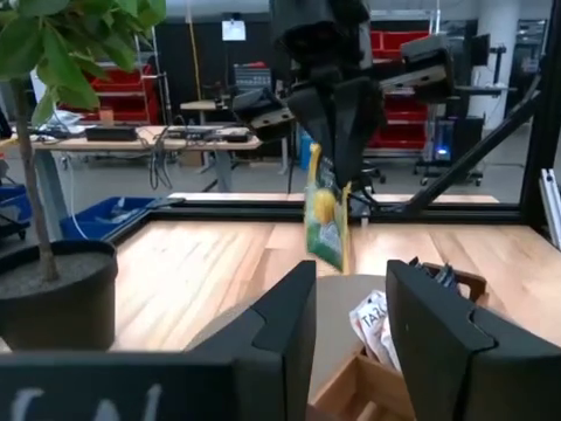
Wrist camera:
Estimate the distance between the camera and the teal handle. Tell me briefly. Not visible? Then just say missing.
missing
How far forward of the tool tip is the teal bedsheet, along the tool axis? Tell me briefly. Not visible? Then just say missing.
missing
Where in the image do you see the yellow-green tea sachet, and how far from the camera (in mm)? Not visible? Then just say missing.
column 325, row 222, 252 mm
